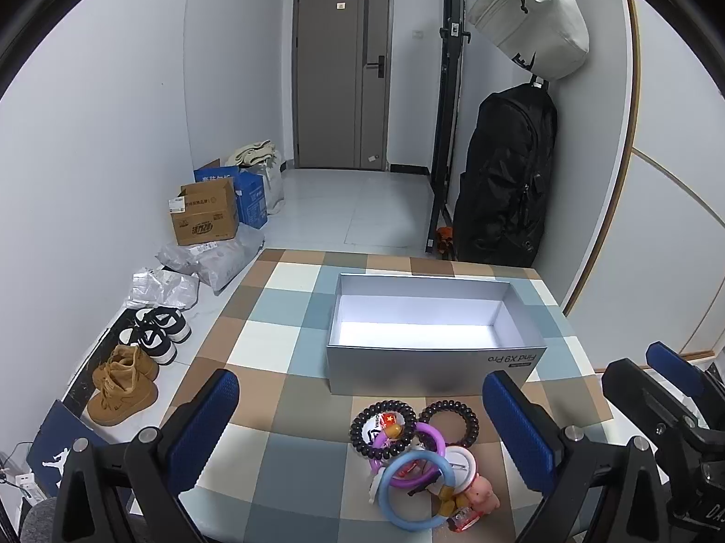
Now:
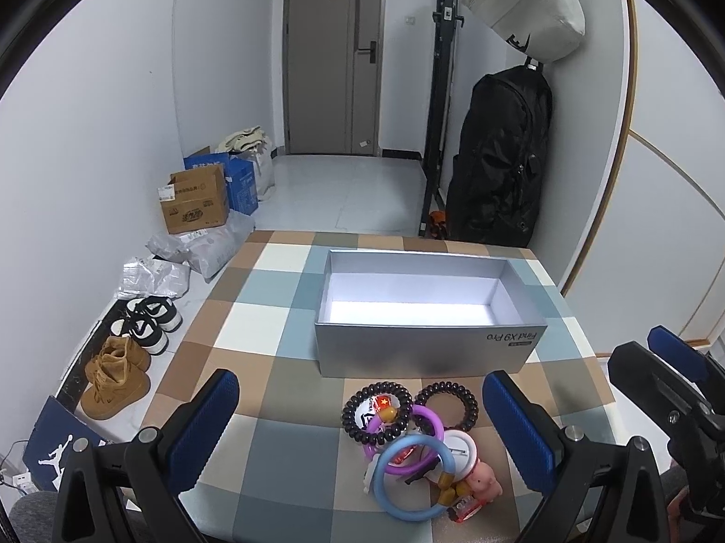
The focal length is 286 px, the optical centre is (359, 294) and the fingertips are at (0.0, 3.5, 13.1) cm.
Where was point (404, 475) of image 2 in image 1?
[407, 488]
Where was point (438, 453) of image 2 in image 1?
[439, 467]
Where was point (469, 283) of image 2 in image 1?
[474, 305]
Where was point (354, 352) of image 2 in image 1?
[363, 371]
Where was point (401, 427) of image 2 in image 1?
[405, 442]
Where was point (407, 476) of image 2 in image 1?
[410, 488]
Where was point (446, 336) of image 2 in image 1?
[450, 358]
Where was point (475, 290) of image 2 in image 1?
[479, 312]
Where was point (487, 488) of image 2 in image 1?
[485, 501]
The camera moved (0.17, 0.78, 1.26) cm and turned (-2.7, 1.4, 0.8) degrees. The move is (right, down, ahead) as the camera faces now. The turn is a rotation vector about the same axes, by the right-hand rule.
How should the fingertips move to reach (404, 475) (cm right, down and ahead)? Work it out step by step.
In image 1: (407, 488)
Lens distortion: too large to triangulate
Depth ~ 15.7 cm
Right of the camera ~ 2.9 cm
Down from the camera ~ 11.8 cm
From the fingertips = (right, down, depth) - fingertips = (2.9, 11.8, 15.7) - (0.0, 3.5, 13.1) = (2.9, 8.3, 2.6) cm
Between the fingers? no
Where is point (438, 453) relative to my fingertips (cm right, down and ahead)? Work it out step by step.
In image 1: (439, 467)
Lens distortion: too large to triangulate
Depth ~ 15.1 cm
Right of the camera ~ 4.8 cm
Down from the camera ~ 9.8 cm
From the fingertips = (right, down, depth) - fingertips = (4.8, 9.8, 15.1) - (0.0, 3.5, 13.1) = (4.8, 6.3, 2.0) cm
Between the fingers? no
